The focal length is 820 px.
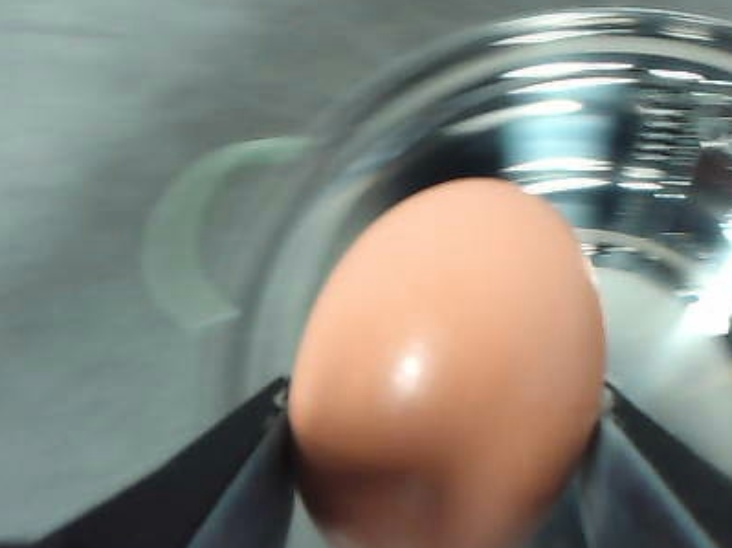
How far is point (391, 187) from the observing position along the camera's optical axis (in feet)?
0.921

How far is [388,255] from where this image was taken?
0.111 meters

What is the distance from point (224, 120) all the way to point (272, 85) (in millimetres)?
31

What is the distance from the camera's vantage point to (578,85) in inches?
10.98

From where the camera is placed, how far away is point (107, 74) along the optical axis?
1.532 feet

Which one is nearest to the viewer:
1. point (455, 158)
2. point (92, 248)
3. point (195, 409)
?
point (455, 158)

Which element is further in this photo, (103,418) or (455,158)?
(103,418)

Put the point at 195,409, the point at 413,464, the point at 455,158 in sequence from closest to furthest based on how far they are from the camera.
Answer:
the point at 413,464, the point at 455,158, the point at 195,409

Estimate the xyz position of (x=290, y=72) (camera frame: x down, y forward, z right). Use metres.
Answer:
(-0.109, 0.446, -0.040)

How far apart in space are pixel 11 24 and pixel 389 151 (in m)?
0.315

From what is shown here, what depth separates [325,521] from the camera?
11.0 centimetres

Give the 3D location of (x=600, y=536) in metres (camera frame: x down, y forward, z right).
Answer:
(0.036, 0.111, 0.032)

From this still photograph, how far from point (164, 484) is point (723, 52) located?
0.236m

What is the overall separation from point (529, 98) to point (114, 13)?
0.293 metres

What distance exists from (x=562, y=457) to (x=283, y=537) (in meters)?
0.041

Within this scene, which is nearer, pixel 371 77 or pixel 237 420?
pixel 237 420

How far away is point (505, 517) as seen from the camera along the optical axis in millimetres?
102

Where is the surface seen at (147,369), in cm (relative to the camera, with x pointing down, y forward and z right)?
(4.5, 40.5, -10.2)

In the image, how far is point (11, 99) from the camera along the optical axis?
0.472 metres

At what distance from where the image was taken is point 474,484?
9.9 centimetres

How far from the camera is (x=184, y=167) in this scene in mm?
438

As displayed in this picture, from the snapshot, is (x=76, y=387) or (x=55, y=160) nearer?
(x=76, y=387)
